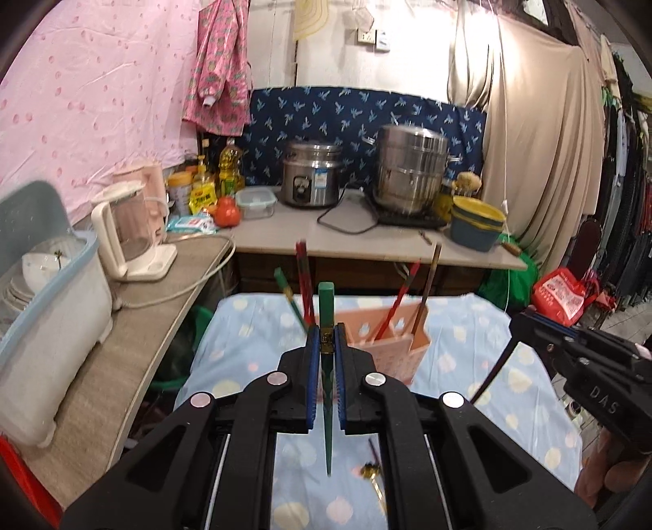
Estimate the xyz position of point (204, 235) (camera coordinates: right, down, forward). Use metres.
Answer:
(-0.369, -0.087, 0.691)

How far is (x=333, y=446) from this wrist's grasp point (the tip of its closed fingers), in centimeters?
28.2

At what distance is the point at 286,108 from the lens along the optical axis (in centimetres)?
99.5

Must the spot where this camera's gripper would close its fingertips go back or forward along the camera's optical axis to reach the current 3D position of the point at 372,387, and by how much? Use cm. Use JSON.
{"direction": "back", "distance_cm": 6.2}

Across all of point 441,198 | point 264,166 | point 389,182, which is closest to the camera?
point 389,182

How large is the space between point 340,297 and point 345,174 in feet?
2.656

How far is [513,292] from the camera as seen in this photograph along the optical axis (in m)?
0.862

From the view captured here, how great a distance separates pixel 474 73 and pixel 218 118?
1.280m

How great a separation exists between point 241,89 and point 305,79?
34.5cm

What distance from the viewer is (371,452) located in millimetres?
285

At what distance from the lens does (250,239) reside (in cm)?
74.9

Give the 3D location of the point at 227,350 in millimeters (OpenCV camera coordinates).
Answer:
(-185, 161, 426)

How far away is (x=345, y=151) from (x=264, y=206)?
53.1cm

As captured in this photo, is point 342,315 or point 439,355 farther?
point 439,355

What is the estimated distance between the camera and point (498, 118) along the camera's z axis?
785 millimetres

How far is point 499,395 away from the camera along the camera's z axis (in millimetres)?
340

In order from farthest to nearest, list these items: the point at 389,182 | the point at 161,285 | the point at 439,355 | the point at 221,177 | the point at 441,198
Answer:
1. the point at 441,198
2. the point at 221,177
3. the point at 389,182
4. the point at 161,285
5. the point at 439,355

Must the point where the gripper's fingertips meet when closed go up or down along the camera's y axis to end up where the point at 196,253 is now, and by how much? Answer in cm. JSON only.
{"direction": "up", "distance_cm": 6.4}

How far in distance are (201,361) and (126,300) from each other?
0.231m

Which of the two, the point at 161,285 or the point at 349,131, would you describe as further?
the point at 349,131

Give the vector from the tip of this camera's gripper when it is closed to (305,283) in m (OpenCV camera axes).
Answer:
(-0.026, -0.012, 0.184)

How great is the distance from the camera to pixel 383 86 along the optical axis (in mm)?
1017

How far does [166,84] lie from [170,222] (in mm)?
595

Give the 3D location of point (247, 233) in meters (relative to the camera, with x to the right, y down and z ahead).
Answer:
(-0.255, -0.100, 0.782)

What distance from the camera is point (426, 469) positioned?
3.7 centimetres

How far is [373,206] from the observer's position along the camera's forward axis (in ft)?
3.155

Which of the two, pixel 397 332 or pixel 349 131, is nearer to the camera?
pixel 397 332
